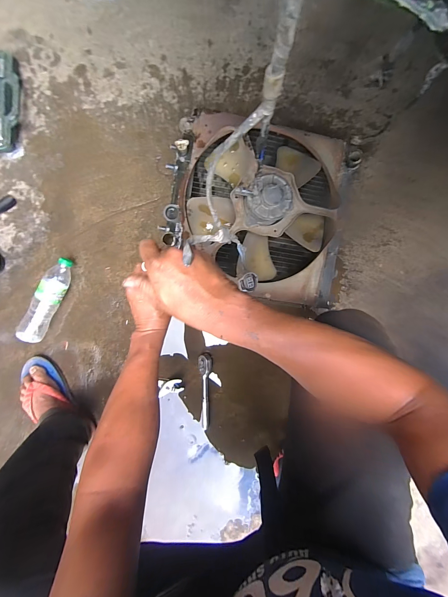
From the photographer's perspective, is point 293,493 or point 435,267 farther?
point 435,267

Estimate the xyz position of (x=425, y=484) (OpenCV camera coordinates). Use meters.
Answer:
(0.169, 0.156, 0.228)

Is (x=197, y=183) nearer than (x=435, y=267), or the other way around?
(x=197, y=183)

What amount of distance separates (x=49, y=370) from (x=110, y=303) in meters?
0.227

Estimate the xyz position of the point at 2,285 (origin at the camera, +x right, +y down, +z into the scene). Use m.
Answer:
(-0.569, -0.034, 0.701)

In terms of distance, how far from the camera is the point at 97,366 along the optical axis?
70.6 centimetres

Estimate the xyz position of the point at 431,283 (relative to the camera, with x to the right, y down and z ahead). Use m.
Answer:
(0.506, -0.036, 0.663)

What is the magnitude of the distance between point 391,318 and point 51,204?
2.948 ft

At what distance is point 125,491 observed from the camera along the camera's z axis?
315 mm

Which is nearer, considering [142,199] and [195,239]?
[195,239]

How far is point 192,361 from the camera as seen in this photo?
0.698m

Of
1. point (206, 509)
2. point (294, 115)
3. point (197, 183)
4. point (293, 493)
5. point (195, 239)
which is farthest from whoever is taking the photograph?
point (206, 509)

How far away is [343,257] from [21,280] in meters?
0.818

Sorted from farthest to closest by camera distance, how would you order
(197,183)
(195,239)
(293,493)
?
(197,183), (293,493), (195,239)

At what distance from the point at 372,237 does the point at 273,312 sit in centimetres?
50.3

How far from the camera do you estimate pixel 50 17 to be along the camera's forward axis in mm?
663

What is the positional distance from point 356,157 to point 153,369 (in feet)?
1.732

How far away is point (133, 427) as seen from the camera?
35.9cm

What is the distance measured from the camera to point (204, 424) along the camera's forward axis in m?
0.693

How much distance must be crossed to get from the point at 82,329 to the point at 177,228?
0.385 metres

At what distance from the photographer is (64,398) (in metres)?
0.668

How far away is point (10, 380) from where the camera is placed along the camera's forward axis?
2.345 ft

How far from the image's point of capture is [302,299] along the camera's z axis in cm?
55.5
